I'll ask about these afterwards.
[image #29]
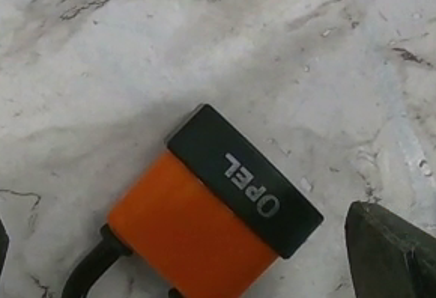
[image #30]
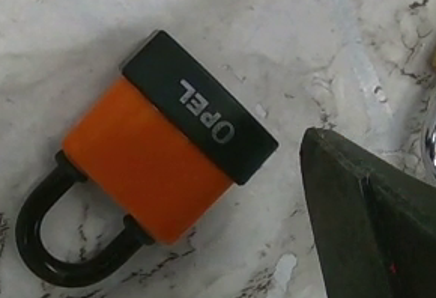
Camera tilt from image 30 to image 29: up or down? up
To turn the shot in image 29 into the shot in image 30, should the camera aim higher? no
